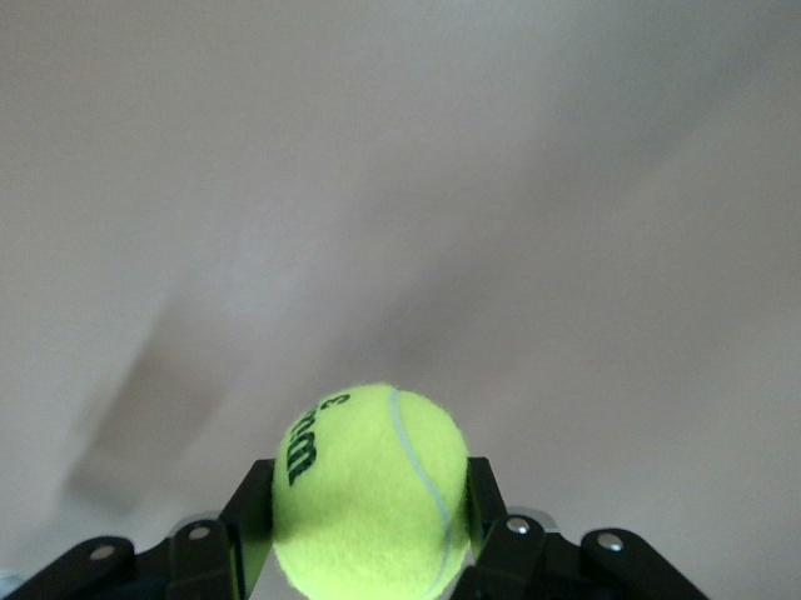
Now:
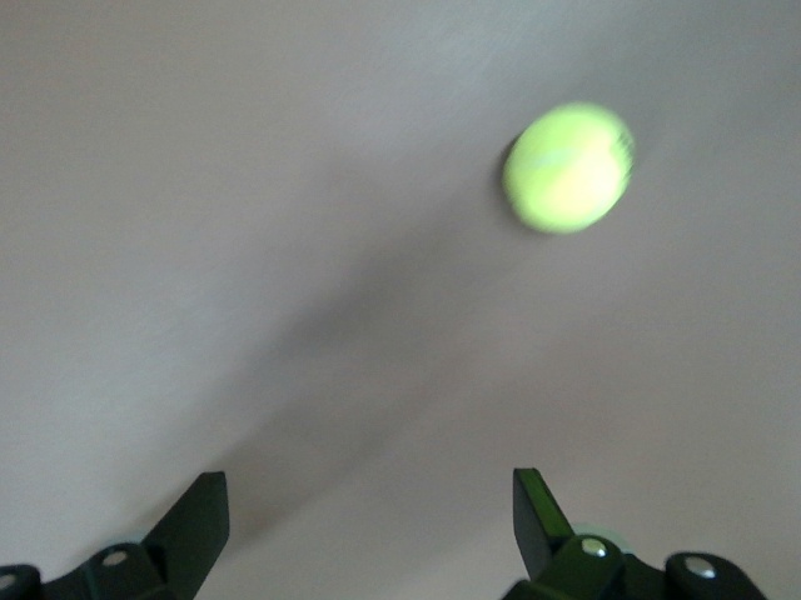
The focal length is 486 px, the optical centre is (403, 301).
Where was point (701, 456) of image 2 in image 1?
out of view
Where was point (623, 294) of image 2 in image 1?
out of view
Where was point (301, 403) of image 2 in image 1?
[329, 92]
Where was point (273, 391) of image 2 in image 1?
[294, 83]
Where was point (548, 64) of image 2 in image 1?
out of view
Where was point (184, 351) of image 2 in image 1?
[180, 52]
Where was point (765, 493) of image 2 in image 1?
out of view
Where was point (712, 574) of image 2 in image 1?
on the gripper
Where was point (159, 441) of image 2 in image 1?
[181, 191]
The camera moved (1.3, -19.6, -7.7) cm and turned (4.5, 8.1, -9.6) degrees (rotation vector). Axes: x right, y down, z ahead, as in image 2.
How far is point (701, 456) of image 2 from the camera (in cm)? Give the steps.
Same point in image 1: out of view, so can't triangulate
Depth ≈ 38.1 cm
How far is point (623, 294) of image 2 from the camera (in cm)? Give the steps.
Same point in image 1: out of view, so can't triangulate
Depth ≈ 34.1 cm
